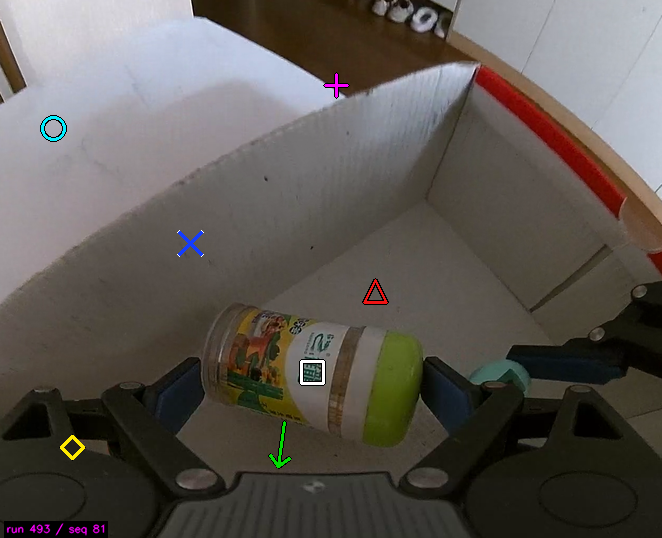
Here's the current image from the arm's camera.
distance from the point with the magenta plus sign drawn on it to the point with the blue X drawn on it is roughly 1.474 m
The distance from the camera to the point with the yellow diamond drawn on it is 0.059 m.
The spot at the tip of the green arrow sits 0.169 m from the camera.
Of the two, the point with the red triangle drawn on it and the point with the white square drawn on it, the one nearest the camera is the point with the white square drawn on it.
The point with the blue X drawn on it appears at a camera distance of 0.131 m.
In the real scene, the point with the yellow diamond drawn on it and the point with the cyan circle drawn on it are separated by 0.310 m, point to point.
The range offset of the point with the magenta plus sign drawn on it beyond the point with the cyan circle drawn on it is 1.165 m.
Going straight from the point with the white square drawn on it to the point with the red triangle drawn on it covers 0.093 m.
